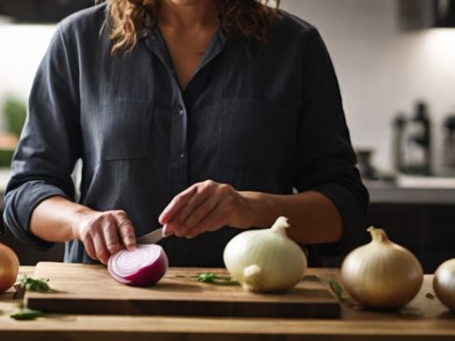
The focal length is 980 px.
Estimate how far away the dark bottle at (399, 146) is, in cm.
455.9
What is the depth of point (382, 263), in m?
1.466
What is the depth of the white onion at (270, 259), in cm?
149.9
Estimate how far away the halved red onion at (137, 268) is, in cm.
152.5
